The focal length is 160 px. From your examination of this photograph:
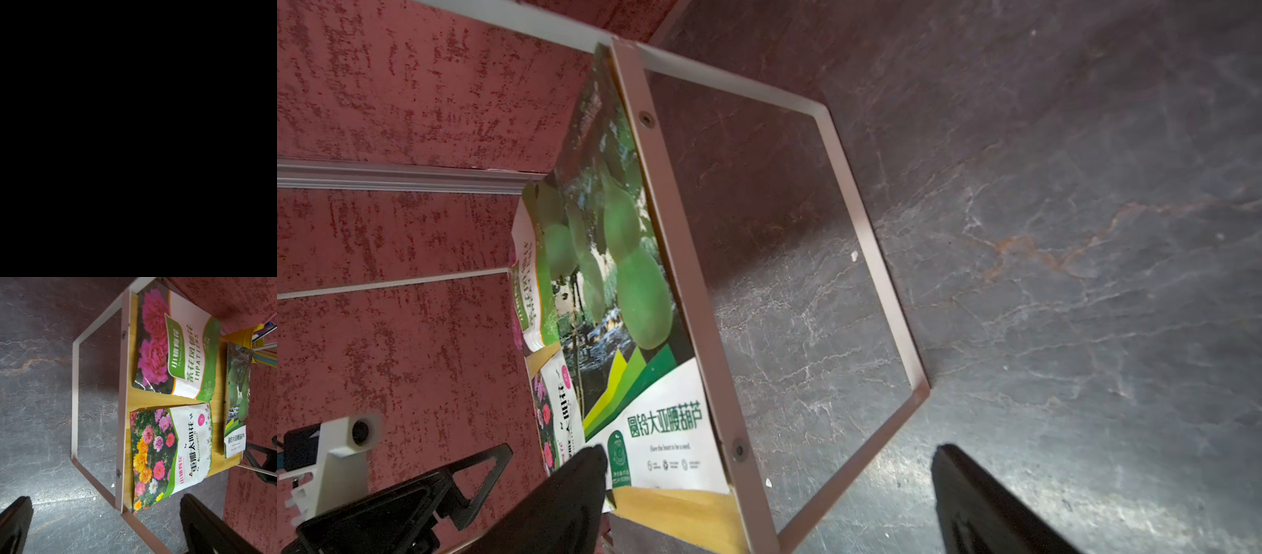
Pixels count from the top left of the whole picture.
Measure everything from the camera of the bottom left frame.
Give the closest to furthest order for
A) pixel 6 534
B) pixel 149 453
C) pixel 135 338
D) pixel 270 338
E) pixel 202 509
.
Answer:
1. pixel 6 534
2. pixel 202 509
3. pixel 135 338
4. pixel 149 453
5. pixel 270 338

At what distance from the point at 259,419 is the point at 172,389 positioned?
735 mm

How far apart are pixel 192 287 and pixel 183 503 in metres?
0.547

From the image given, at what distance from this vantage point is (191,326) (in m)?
0.204

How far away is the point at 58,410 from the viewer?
24.8cm

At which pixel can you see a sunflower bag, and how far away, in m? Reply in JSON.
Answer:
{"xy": [172, 449], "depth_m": 0.197}

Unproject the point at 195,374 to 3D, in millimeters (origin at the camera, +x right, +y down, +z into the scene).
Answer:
(66, -47, 208)

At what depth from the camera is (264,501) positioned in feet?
2.361

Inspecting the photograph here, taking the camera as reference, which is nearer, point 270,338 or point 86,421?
point 86,421

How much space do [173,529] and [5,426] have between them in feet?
1.751

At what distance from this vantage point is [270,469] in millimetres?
398

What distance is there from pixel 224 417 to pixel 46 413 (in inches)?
11.37

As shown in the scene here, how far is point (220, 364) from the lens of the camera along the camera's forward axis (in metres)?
0.263

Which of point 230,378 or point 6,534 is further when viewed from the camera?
point 230,378

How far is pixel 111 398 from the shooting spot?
1.064 feet

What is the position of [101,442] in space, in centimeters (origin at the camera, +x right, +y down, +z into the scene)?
(-7.8, 5.1, 31.4)

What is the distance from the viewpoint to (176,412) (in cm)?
20.0

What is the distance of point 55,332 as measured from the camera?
0.780 ft
